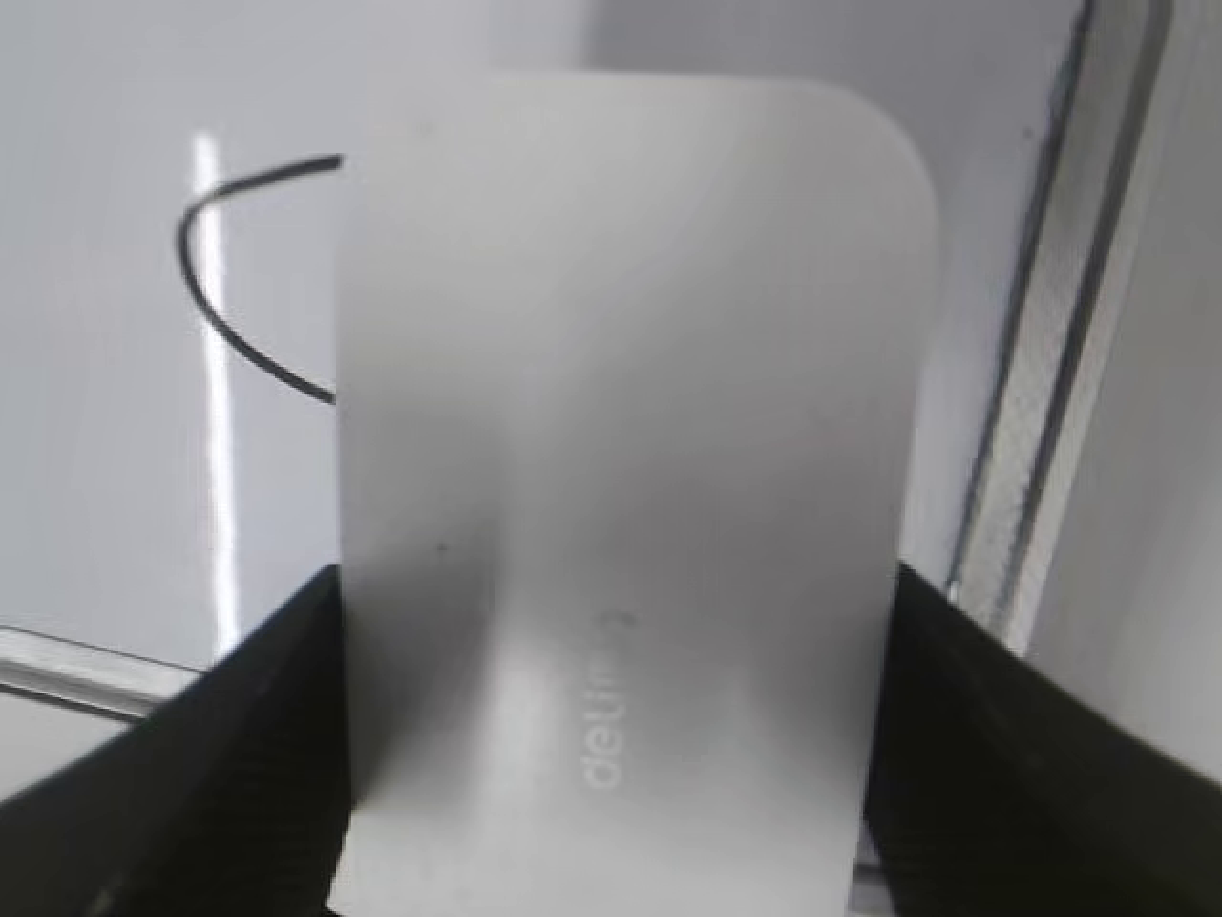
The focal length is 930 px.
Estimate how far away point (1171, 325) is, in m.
0.19
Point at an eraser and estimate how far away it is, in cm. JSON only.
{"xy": [621, 497], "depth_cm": 9.9}
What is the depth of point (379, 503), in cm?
10.1
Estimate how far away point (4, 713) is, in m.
0.28
